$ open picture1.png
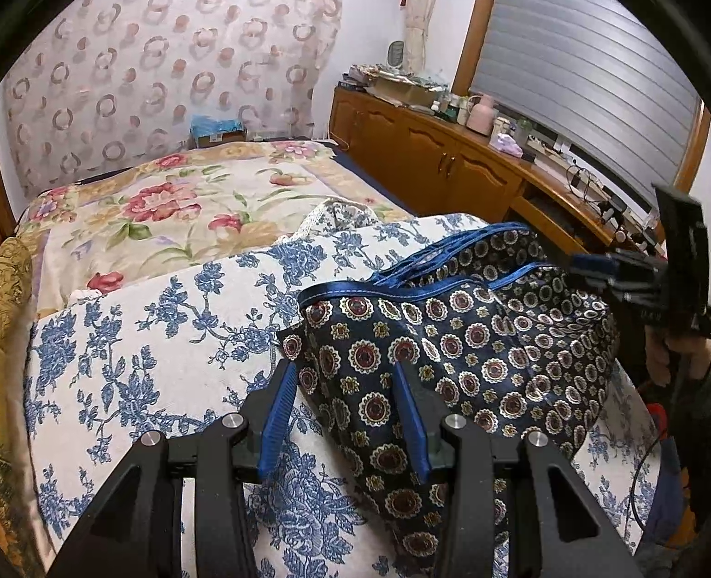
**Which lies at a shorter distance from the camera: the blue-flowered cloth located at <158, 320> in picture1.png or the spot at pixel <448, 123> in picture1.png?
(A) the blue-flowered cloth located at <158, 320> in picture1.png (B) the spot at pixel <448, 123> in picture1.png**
A

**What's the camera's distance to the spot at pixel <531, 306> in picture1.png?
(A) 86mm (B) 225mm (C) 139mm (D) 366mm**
B

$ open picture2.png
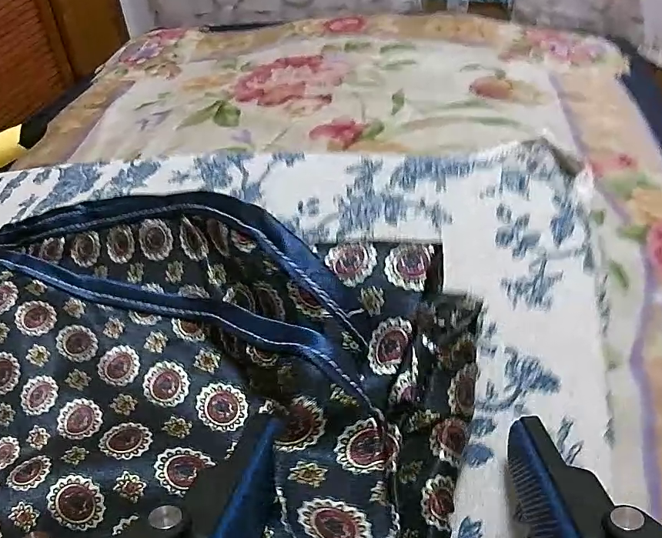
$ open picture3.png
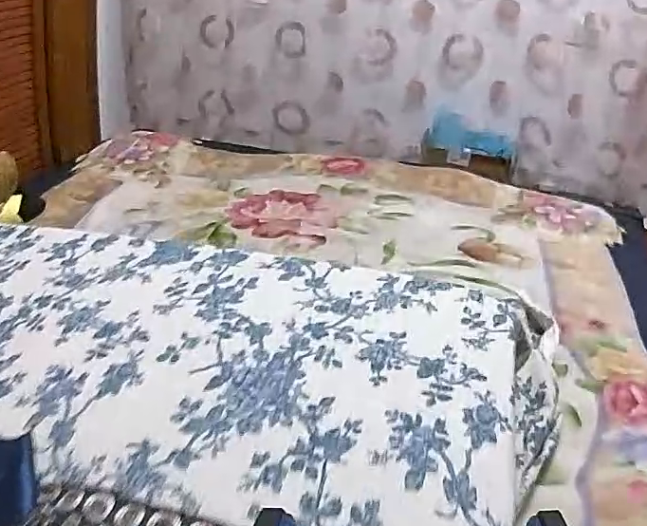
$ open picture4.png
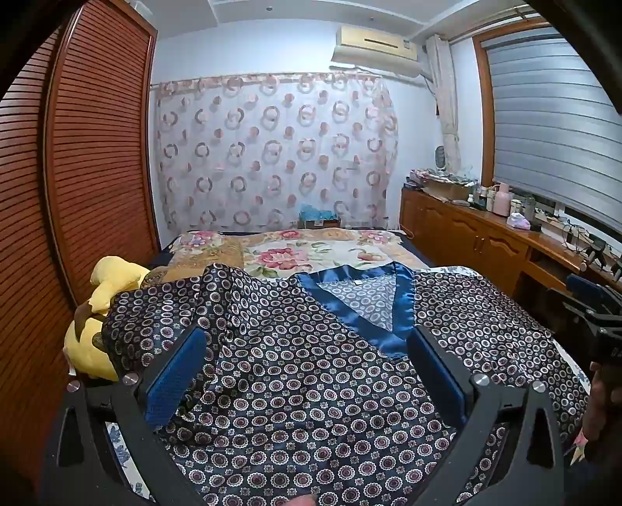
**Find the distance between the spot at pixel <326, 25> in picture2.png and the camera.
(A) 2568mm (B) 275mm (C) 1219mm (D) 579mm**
C

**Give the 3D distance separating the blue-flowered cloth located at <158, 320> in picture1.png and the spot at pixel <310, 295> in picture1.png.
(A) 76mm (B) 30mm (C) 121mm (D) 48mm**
C

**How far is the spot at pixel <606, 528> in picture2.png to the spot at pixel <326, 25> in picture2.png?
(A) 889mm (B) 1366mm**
B

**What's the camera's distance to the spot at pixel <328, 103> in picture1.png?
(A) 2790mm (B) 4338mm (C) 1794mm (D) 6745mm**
C

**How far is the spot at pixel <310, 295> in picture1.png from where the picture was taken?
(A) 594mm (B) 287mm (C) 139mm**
C

